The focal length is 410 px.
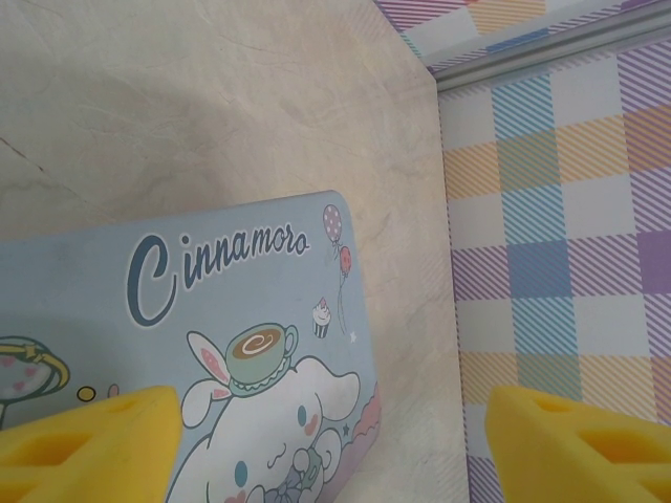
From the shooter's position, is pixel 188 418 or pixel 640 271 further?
pixel 640 271

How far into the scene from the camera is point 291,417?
15.1cm

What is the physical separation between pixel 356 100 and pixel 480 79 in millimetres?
377

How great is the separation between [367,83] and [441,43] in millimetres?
263

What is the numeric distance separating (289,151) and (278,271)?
16.7 centimetres

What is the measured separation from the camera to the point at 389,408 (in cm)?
40.4

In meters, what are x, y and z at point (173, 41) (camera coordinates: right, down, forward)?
(-0.082, -0.111, 0.215)

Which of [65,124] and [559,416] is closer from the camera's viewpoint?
[559,416]

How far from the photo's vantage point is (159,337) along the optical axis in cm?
10.8

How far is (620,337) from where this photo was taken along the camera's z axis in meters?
0.59

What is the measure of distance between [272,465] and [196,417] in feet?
0.13

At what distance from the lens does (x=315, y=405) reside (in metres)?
0.17

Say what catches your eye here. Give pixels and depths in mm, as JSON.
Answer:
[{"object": "cream marbled table", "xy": [210, 106], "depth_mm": 233}, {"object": "pale blue rectangular cartoon-printed tin", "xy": [241, 314], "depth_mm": 134}]

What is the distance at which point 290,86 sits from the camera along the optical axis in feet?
1.00

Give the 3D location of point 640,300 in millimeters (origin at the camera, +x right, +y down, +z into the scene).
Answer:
(444, 68, 582)

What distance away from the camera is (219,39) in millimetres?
245

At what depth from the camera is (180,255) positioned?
4.57 inches

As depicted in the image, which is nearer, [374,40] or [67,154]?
[67,154]
